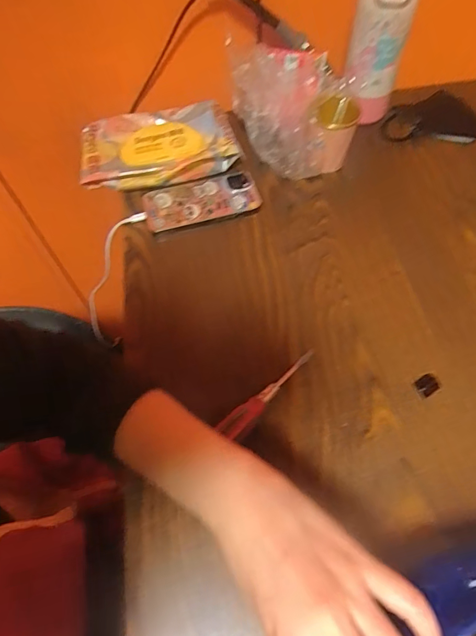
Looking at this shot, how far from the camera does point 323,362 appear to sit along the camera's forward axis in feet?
1.31

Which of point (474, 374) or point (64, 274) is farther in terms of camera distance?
point (64, 274)

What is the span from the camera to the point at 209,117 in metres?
0.57

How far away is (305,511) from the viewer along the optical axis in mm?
222

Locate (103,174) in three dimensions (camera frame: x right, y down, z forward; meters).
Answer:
(-0.180, -0.192, 0.525)

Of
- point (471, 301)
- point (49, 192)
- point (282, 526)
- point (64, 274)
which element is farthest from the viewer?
point (64, 274)

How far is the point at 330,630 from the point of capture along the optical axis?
174 millimetres

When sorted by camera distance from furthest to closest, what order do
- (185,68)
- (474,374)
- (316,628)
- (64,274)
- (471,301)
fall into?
1. (64,274)
2. (185,68)
3. (471,301)
4. (474,374)
5. (316,628)

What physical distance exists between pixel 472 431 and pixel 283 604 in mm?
262

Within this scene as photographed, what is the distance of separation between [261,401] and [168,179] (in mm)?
335

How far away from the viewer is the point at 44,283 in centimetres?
96.7

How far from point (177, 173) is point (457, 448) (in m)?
0.46

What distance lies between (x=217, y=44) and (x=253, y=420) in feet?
1.71

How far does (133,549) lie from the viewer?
1.068ft

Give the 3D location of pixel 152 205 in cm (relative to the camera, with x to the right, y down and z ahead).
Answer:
(-11.5, -15.0, 52.6)

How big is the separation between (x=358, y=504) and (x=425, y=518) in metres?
0.05

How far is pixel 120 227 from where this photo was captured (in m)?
0.52

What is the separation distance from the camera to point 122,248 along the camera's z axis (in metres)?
0.50

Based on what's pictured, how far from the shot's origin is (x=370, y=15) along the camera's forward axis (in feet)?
1.51

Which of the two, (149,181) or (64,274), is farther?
(64,274)

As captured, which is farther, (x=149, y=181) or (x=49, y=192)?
(x=49, y=192)

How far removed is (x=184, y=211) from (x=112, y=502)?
37.5 centimetres

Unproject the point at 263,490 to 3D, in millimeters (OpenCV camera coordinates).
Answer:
(15, 102, 232)
